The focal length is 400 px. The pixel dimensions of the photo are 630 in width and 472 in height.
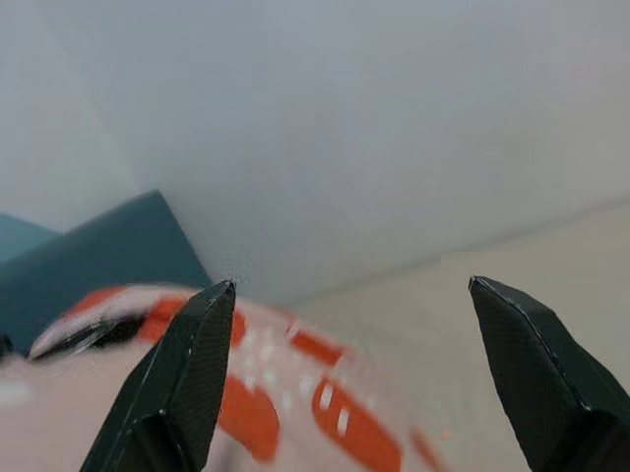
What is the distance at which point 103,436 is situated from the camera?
6.6cm

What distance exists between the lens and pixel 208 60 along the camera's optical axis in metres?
0.859

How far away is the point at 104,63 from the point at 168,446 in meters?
0.996

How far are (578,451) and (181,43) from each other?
3.134ft

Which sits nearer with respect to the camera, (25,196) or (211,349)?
(211,349)

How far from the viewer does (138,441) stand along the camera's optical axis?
0.065 meters

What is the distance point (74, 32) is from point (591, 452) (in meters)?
1.069

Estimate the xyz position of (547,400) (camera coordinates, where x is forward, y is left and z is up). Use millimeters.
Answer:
(75, -44, -32)

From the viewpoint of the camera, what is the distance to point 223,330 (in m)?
0.102

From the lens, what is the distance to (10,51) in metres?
0.805

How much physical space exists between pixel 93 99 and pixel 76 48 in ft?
0.349

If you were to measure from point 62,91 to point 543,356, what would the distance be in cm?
105.7

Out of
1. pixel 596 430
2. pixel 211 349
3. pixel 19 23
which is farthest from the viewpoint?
pixel 19 23

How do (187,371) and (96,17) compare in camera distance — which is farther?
(96,17)

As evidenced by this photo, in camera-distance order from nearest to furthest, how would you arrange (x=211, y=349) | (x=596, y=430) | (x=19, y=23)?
(x=596, y=430), (x=211, y=349), (x=19, y=23)

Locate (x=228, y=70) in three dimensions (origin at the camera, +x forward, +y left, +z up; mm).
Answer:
(864, 189, 350)

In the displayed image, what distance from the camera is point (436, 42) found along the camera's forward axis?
847mm

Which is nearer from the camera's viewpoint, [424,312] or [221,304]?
[221,304]

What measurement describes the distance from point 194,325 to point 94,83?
0.989m

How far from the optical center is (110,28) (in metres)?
0.844

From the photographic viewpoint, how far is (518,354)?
85 mm

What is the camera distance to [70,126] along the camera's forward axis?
897mm

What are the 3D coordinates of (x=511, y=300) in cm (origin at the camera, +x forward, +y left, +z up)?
(9.2, -4.5, -1.6)
